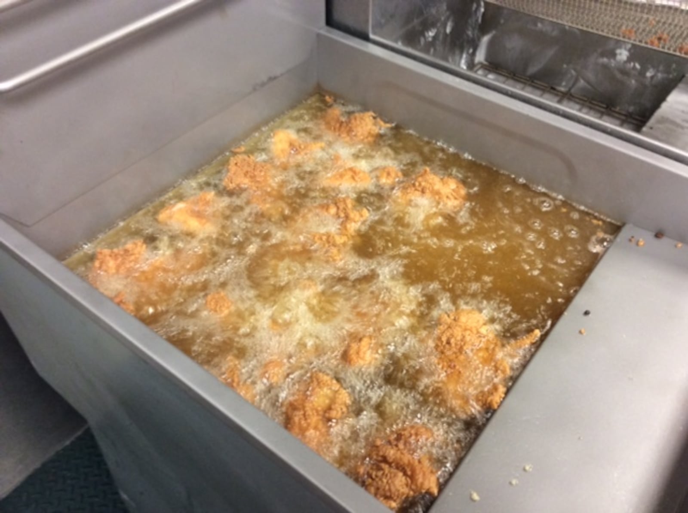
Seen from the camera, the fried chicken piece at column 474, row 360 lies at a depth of 90.2 cm.
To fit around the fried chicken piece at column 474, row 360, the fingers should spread 10.0 cm.
